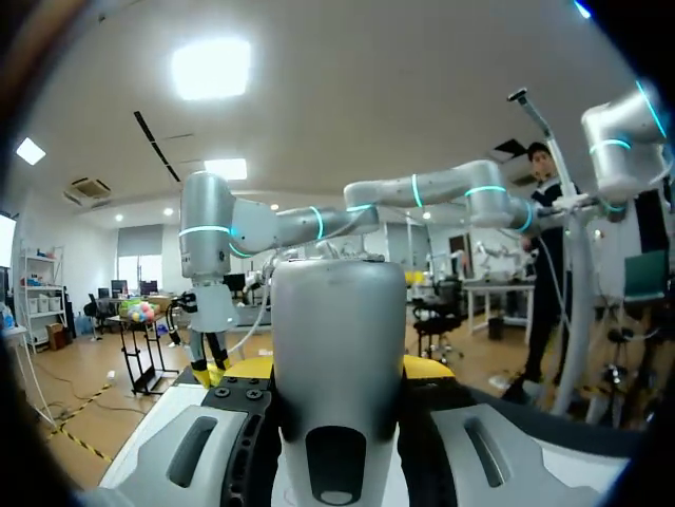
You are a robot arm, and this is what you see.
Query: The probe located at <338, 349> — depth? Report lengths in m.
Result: Somewhere near 0.067 m.
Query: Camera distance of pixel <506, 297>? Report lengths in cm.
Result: Somewhere near 297.0 cm.
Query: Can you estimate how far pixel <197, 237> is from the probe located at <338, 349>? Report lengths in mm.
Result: It comes to 343 mm.
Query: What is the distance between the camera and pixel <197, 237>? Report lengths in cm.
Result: It's roughly 30.8 cm from the lens.
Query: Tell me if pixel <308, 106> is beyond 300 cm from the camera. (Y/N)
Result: N.
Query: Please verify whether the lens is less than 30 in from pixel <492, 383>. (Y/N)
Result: N.
